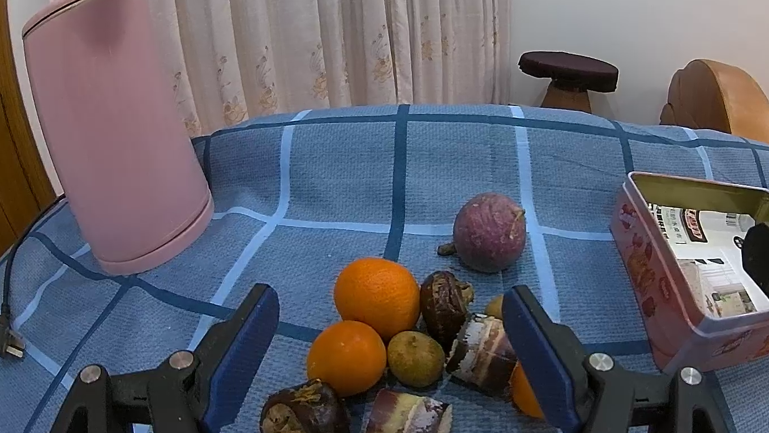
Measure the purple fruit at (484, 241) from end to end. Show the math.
Physical size ≈ 4.9 cm
Opposite edges: (471, 268), (508, 198)
Apparent size = √((508 − 471)² + (268 − 198)²) = 79 px
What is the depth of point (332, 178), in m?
0.297
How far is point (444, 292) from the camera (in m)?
0.165
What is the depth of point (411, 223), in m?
0.269
